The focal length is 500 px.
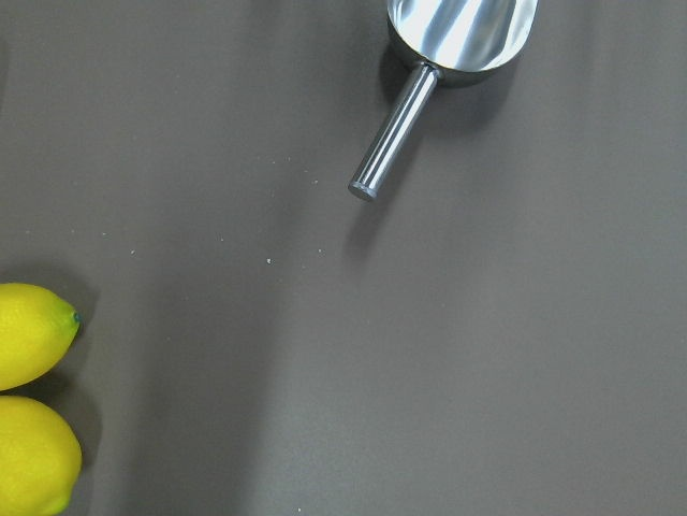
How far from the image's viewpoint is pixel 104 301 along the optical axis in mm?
357

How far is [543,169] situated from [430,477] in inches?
9.36

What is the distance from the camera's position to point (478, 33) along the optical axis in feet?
1.128

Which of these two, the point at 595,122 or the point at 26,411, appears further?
the point at 595,122

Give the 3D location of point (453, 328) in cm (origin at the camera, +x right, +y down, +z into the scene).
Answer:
(7.9, 5.2, 35.9)

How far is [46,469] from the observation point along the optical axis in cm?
30.1

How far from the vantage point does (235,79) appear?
36.5 cm

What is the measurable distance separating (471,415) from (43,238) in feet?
1.097

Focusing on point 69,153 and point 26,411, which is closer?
point 26,411

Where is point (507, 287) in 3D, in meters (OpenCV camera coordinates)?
(0.118, 0.023, 0.361)

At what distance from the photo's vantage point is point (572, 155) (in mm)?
365

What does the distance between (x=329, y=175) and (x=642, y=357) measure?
0.263m

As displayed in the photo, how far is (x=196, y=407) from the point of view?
13.97 inches

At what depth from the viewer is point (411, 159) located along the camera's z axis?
0.364m

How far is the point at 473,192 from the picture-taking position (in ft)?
1.191

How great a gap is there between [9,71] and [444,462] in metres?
0.426

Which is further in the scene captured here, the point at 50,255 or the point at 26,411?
the point at 50,255

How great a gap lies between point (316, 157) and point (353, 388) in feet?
0.556

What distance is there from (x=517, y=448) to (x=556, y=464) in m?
0.030

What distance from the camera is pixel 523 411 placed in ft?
1.174

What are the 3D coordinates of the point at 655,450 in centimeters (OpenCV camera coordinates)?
(22.5, 14.1, 35.8)
